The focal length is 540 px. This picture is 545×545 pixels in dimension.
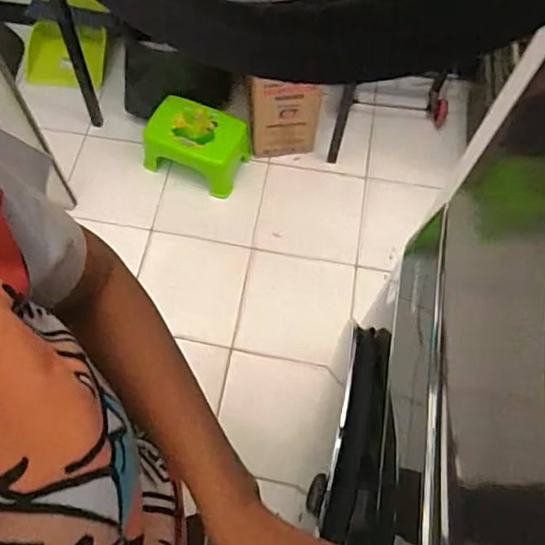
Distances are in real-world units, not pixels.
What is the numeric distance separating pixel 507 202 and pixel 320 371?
0.655 m

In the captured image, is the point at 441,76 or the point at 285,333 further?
the point at 441,76

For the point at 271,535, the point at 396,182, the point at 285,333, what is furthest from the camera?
the point at 396,182

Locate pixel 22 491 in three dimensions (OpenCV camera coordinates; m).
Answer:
(-0.107, 0.093, 0.228)

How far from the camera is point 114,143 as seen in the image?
5.717 feet

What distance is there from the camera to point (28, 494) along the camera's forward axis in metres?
0.230

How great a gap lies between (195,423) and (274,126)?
1283 millimetres

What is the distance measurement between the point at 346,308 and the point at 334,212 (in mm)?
300

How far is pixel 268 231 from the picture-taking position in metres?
1.598

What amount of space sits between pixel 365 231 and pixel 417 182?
22.3 cm

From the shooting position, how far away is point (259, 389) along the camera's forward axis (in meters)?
1.416

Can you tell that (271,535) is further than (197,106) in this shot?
No

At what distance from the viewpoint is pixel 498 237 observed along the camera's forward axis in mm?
1520

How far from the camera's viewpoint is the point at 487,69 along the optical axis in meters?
1.632

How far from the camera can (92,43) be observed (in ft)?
5.792

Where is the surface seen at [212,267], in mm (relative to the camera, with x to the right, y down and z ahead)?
(-180, -17, 1595)

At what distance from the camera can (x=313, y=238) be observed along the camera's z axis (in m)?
1.599

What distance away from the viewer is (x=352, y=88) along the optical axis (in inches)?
65.21

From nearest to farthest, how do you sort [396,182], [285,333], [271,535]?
1. [271,535]
2. [285,333]
3. [396,182]

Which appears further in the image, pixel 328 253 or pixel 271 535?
pixel 328 253

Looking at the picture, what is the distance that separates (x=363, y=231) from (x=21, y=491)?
4.713 ft

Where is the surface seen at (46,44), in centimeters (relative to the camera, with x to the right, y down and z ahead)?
(-80.2, -81.3, 183.9)

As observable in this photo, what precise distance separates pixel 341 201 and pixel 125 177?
2.256 ft
